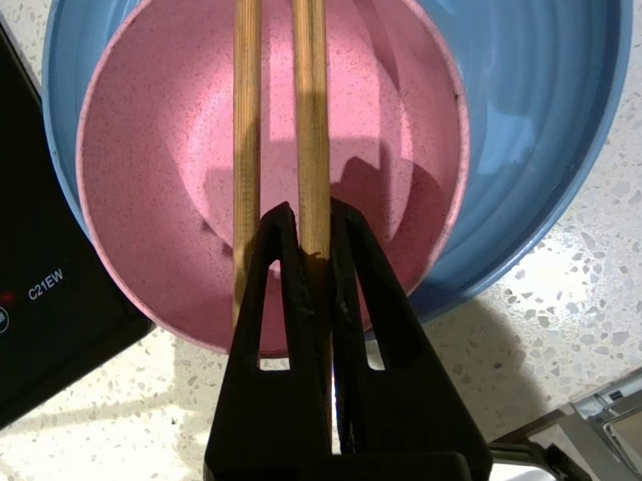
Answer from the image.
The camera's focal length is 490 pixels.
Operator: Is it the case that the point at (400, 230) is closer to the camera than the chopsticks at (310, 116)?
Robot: nope
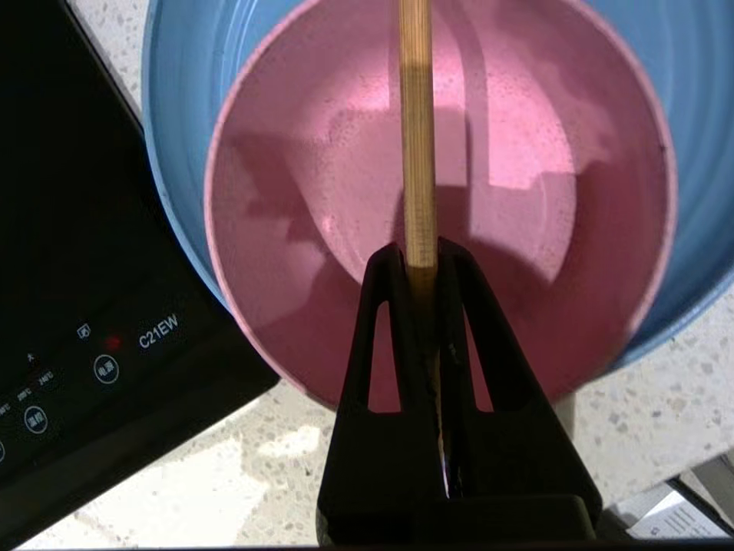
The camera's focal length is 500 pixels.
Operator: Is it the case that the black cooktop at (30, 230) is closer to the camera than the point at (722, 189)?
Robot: nope
